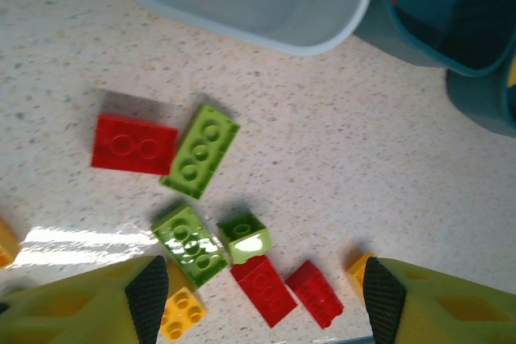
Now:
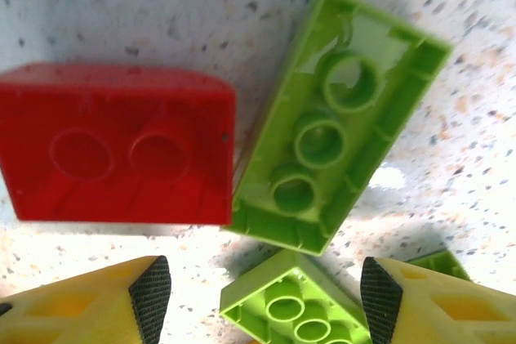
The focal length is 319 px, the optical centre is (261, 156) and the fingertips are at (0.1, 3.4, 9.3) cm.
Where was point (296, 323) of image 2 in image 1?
[185, 243]
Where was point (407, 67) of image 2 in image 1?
[229, 131]
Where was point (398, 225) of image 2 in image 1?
[230, 198]
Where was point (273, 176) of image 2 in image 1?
[183, 164]
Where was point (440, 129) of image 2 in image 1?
[243, 156]
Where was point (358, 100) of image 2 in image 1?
[213, 139]
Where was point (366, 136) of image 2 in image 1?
[216, 153]
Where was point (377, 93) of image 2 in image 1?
[220, 138]
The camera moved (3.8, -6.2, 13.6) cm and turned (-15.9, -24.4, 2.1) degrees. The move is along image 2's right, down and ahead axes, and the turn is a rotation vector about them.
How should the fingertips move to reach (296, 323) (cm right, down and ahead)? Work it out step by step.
Match in image 1: (185, 243)
Lens distortion: small
With the camera's turn undone = (185, 243) rotated by (15.9, 24.4, -2.1) degrees = (326, 151)
Shift in y = 151 - 323 = -172 px
Pixels from centre = 151 - 156 = -5 px
Depth = (focal length * move down - pixels from centre * move ahead) / shift = (319 * (-6.2) - (-5) * 13.6) / (-172) = (-1977.8 - (-68)) / (-172) = -1909.8 / (-172) = 11.1 cm
Right of the camera = (x - centre x) * depth / focal length = (296 - 261) * 11.1 / 319 = 1.2 cm
Down from the camera = (y - centre y) * depth / focal length = (323 - 156) * 11.1 / 319 = 5.8 cm
From the fingertips = (right, down, depth) - fingertips = (1.2, 5.8, 11.1) - (0.1, 3.4, 9.3) = (1.1, 2.4, 1.8) cm
Is that point where the fingertips would close? no
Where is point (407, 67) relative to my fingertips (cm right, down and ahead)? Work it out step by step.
Match in image 1: (229, 131)
Lens distortion: small
With the camera's turn undone = (229, 131) rotated by (15.9, 24.4, -2.1) degrees = (369, 31)
Shift in x = 369 - 407 = -38 px
Pixels from centre = 369 - 261 = 108 px
Depth = (focal length * move right - pixels from centre * move ahead) / shift = (319 * 3.8 - 108 * 13.6) / (-38) = (1212.2 - 1468.8) / (-38) = -256.6 / (-38) = 6.8 cm
Right of the camera = (x - centre x) * depth / focal length = (407 - 261) * 6.8 / 319 = 3.1 cm
Down from the camera = (y - centre y) * depth / focal length = (67 - 156) * 6.8 / 319 = -1.9 cm
From the fingertips = (right, down, depth) - fingertips = (3.1, -1.9, 6.8) - (0.1, 3.4, 9.3) = (3.0, -5.3, -2.5) cm
Is that point where the fingertips would close? no
